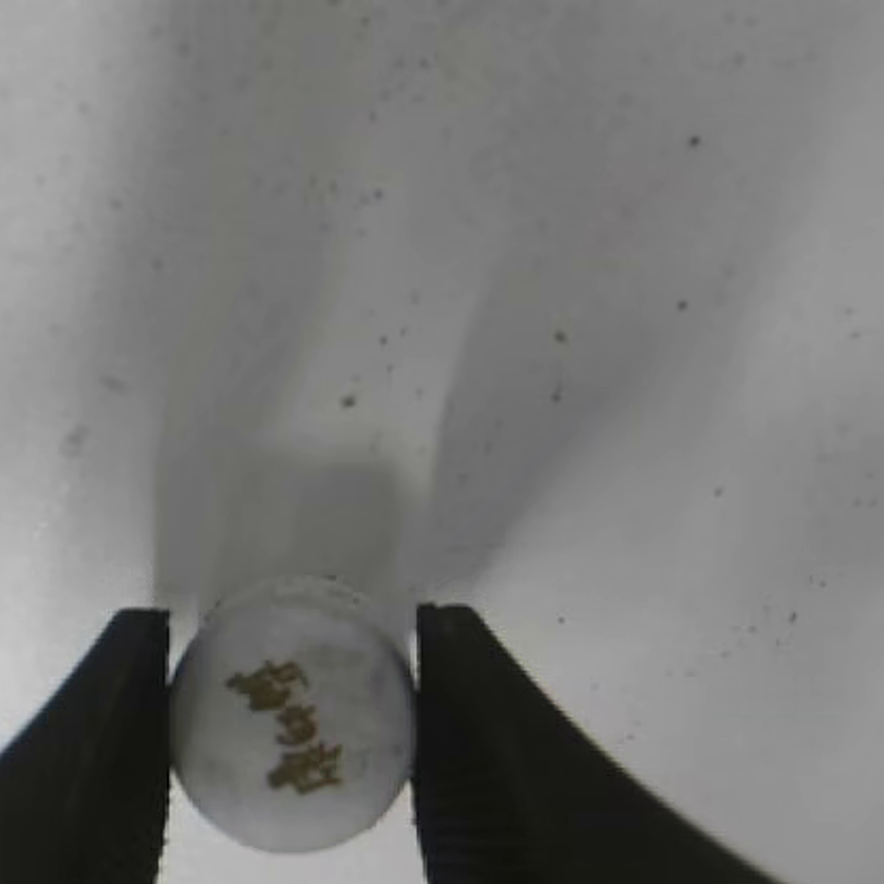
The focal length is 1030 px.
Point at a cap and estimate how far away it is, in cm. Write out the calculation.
Pixel: (297, 717)
Edge pixels: (292, 580), (292, 853)
Apparent size = 853 - 580 = 273 px
Physical size ~ 3.1 cm
Depth = focal length * physical size / apparent size = 1030 * 3.1 / 273 = 11.7 cm
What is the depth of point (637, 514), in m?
0.12
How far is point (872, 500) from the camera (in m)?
0.12
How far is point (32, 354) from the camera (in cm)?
11.5
